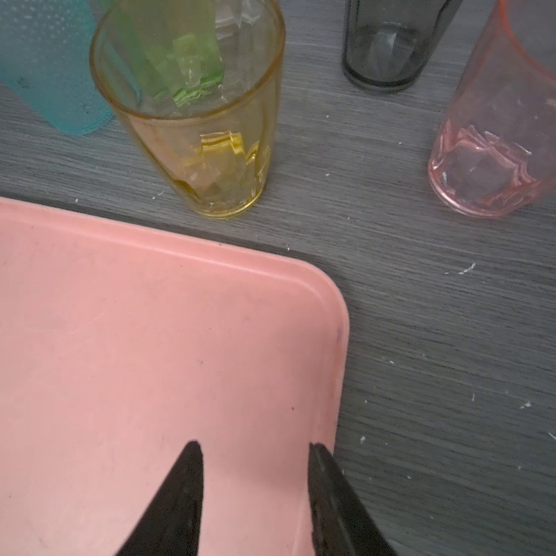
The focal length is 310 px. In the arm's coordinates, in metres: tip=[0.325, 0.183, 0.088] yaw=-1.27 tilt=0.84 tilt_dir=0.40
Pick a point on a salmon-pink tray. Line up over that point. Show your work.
Salmon-pink tray: pixel (55, 342)
Spot straight below the gripper: (272, 435)
Error right in the picture ≈ -0.128 m
Error up in the picture ≈ 0.048 m
Picture right, in the arm's axes = (cos(yaw), sin(yaw)) = (cos(-1.27), sin(-1.27)) = (0.296, -0.955)
Picture up, in the arm's axes = (-sin(yaw), cos(yaw)) = (0.955, 0.296)
Move = error right × picture right + error up × picture up = -0.128 × (0.296, -0.955) + 0.048 × (0.955, 0.296) = (0.008, 0.136) m
Goal = tip + move = (0.325, 0.183) + (0.008, 0.136) = (0.333, 0.319) m
Length of the move = √(0.008² + 0.136²) = 0.136 m
Lined up before moving (within 0.02 m)? 0.136 ≥ 0.02, so no
